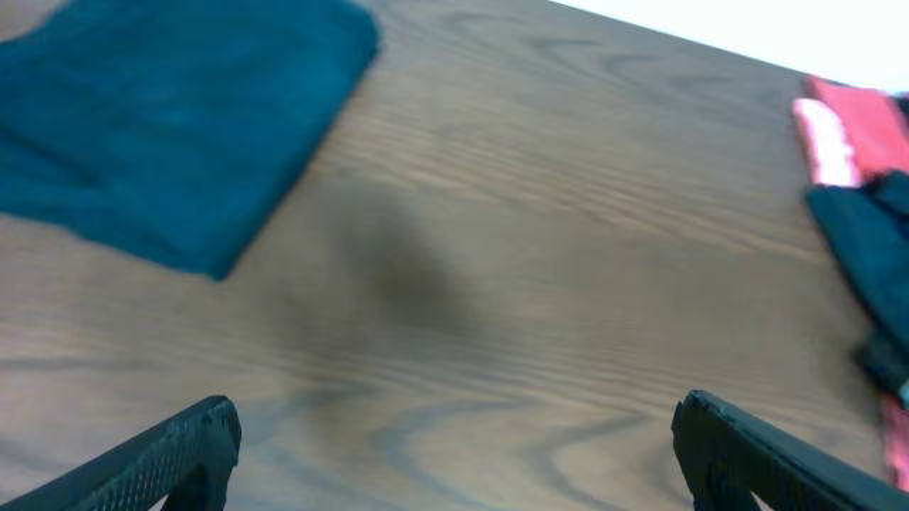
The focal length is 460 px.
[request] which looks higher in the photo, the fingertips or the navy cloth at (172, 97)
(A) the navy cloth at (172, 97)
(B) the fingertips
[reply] (A)
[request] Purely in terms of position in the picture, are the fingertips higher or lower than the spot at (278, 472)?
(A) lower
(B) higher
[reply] (B)
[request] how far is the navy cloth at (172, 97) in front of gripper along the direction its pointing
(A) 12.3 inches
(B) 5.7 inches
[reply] (A)
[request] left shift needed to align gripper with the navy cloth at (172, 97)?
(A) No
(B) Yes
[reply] (B)
